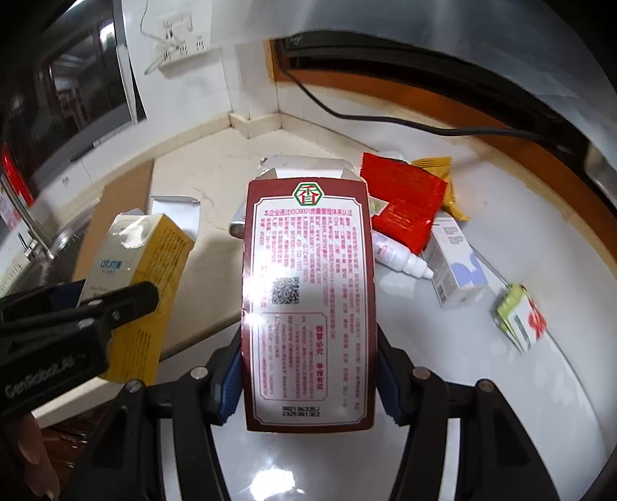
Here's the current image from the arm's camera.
1. So that the arms' paths don't cross, which object should the left-hand arm in the image handle, the red packet at pixel x=309, y=327 or the red foil wrapper?
Options: the red packet | the red foil wrapper
the red packet
2. Rotate the picture 90 degrees clockwise. Does the red packet at pixel x=309, y=327 end up below or above the red foil wrapper?
Options: above | below
above
3. Which has less clearance from the photo's bottom edge, the red packet at pixel x=309, y=327 or the red foil wrapper?
Options: the red foil wrapper | the red packet
the red packet
4. If the lens is focused on the red packet at pixel x=309, y=327, should I tell the photographer to turn the focus nearer or farther to sharpen the small white dropper bottle at pixel x=388, y=253?
Options: farther | nearer
farther
